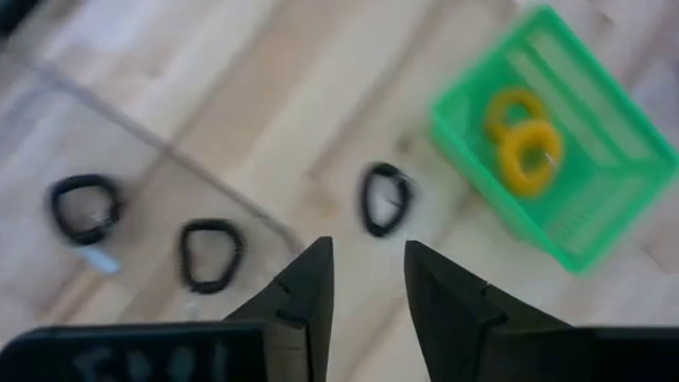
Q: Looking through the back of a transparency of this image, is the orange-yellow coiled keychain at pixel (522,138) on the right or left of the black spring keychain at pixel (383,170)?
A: left
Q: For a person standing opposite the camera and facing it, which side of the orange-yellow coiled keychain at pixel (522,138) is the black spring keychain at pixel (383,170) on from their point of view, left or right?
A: right
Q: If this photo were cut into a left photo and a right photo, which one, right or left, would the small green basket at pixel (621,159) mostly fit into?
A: right
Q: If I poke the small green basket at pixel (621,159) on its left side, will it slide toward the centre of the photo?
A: no
